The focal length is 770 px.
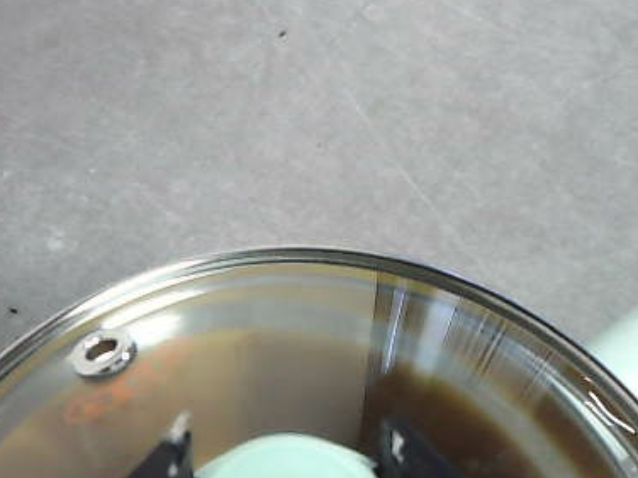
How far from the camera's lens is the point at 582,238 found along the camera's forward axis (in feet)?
1.233

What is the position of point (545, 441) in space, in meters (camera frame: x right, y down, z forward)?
(0.044, 0.040, 0.152)

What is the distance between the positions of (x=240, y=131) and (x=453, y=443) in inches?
10.85

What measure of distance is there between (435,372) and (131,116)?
0.952 feet

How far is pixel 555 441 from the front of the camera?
5.97 inches

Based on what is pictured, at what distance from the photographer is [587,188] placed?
394 millimetres

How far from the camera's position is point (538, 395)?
156mm

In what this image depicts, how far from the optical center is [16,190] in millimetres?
373

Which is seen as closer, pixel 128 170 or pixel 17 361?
pixel 17 361

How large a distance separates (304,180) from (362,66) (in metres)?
0.091

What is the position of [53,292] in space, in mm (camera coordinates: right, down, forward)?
(-119, 24, 340)

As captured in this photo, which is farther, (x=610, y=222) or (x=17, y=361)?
(x=610, y=222)

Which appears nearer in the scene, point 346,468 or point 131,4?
point 346,468

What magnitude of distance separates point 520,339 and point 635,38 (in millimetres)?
362

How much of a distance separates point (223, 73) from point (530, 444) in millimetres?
324

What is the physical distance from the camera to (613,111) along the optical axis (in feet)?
1.404

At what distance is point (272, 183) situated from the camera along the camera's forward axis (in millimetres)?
387

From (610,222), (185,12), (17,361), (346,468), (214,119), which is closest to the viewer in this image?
(346,468)

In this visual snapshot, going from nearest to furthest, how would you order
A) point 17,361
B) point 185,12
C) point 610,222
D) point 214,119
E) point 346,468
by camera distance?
point 346,468, point 17,361, point 610,222, point 214,119, point 185,12

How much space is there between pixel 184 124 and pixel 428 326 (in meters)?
0.270

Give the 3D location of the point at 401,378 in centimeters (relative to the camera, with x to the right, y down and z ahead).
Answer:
(1.8, 3.0, 16.5)

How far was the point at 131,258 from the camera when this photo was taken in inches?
13.94

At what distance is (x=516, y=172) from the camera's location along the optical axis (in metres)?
0.399
